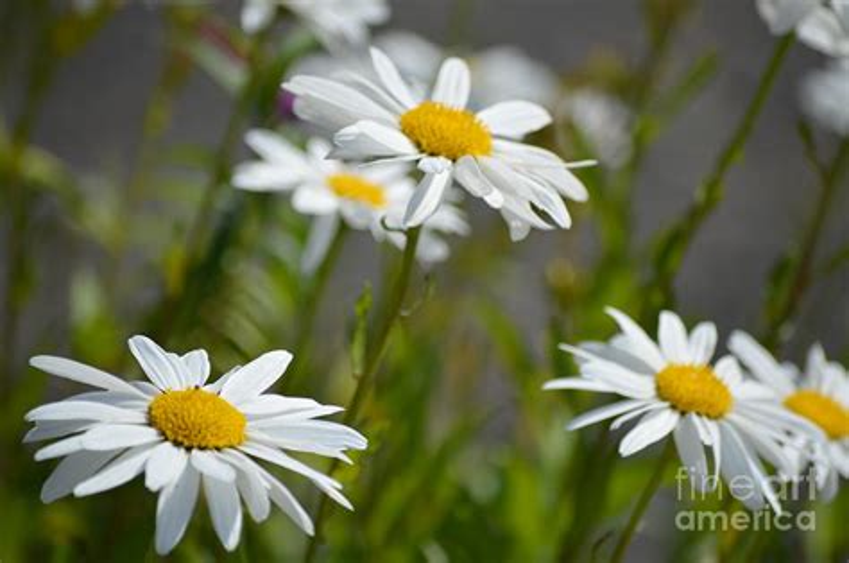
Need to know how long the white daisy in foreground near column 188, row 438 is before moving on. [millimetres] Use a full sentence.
Lengthwise, the white daisy in foreground near column 188, row 438 comes in at around 67 mm.

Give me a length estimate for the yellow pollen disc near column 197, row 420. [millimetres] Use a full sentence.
The length of the yellow pollen disc near column 197, row 420 is about 20 mm.

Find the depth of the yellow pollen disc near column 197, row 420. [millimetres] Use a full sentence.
Seen from the camera, the yellow pollen disc near column 197, row 420 lies at a depth of 394 mm.

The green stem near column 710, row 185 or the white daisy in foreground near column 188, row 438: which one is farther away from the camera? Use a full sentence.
Of the two, the green stem near column 710, row 185 and the white daisy in foreground near column 188, row 438, the farther is the green stem.

